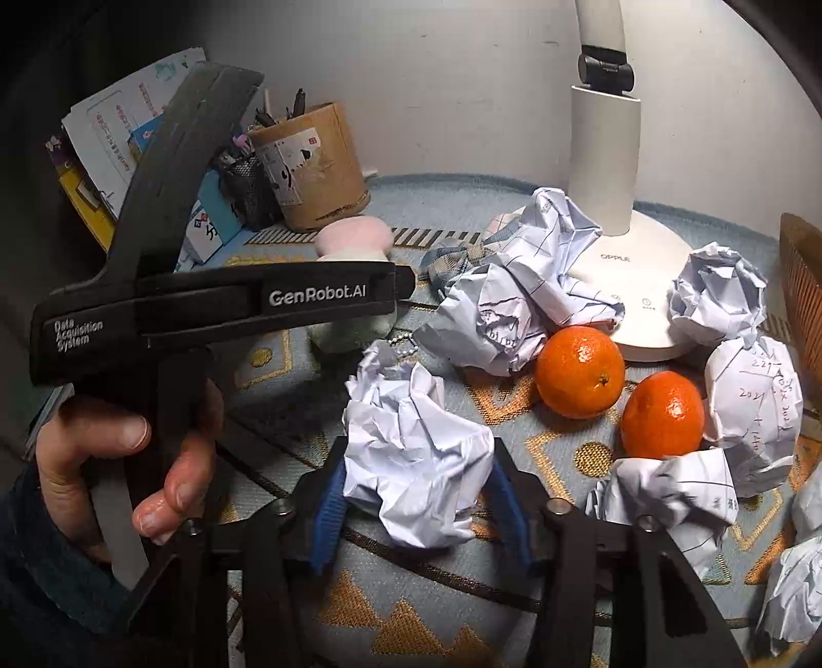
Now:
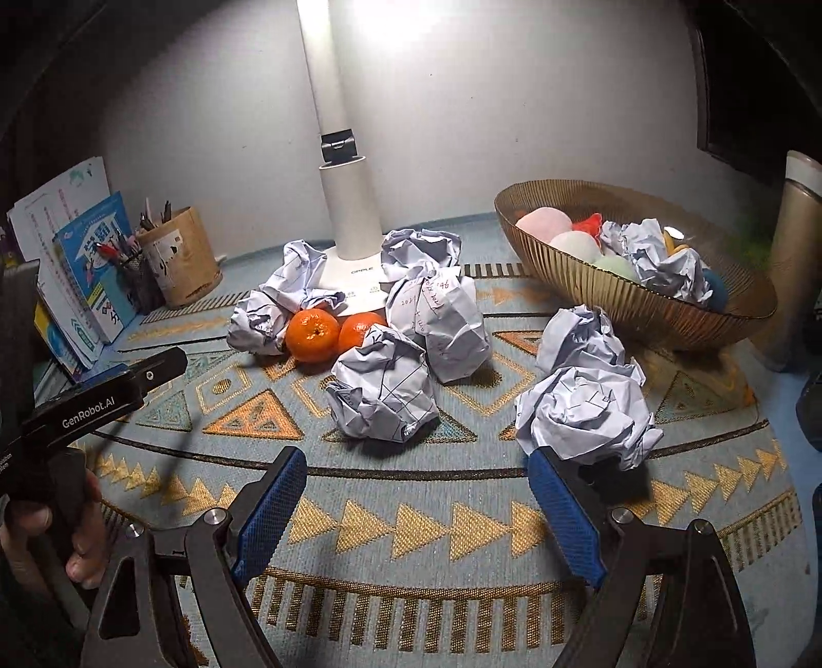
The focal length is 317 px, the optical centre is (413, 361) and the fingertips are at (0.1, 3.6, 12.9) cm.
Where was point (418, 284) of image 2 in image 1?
[768, 375]
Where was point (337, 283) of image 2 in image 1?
[586, 268]
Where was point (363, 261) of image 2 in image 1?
[613, 240]
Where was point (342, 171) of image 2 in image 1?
[612, 105]
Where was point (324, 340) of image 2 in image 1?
[609, 396]
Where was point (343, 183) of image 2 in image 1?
[612, 123]
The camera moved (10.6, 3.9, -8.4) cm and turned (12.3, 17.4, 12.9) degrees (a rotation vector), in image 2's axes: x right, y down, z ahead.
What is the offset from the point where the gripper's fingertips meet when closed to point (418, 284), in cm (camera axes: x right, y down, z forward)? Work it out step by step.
Same point in image 1: (768, 375)
Lens distortion: too large to triangulate
Depth by eye ≈ 18.0 cm
Right of the camera = (x - centre x) · depth / focal length = (418 - 413) · 18.0 / 317 = 0.3 cm
Down from the camera = (y - centre y) · depth / focal length = (284 - 361) · 18.0 / 317 = -4.4 cm
From the fingertips = (right, down, depth) - fingertips = (0.3, -4.4, 18.0) - (0.1, 3.6, 12.9) = (0.2, -8.0, 5.1) cm
Between the fingers? no
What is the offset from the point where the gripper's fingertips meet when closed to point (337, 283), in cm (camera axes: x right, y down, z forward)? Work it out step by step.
Same point in image 1: (586, 268)
Lens distortion: too large to triangulate
Depth by eye ≈ 27.5 cm
Right of the camera ≈ -6.9 cm
Down from the camera ≈ -7.1 cm
From the fingertips = (right, down, depth) - fingertips = (-6.9, -7.1, 27.5) - (0.1, 3.6, 12.9) = (-7.0, -10.7, 14.6) cm
Between the fingers? no
